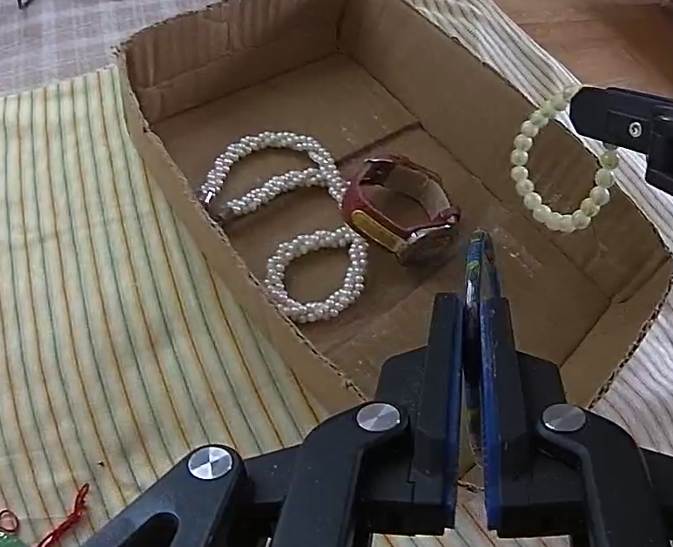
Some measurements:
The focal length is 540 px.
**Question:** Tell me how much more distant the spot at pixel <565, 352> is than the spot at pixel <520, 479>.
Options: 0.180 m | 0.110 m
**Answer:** 0.180 m

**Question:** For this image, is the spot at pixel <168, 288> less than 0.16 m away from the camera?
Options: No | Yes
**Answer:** No

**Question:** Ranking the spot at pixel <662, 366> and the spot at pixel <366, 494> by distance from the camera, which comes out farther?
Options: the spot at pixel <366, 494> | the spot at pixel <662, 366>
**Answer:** the spot at pixel <662, 366>

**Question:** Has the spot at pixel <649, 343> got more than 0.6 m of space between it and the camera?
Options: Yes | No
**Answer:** No

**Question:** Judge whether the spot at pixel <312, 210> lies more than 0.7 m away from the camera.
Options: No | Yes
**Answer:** No

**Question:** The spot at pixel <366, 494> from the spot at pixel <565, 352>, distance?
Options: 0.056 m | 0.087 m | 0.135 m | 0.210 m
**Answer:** 0.210 m

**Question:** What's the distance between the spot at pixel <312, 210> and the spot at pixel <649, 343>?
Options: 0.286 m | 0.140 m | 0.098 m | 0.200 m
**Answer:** 0.200 m

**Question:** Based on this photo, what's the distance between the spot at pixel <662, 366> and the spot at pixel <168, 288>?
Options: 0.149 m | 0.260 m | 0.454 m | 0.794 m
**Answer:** 0.260 m

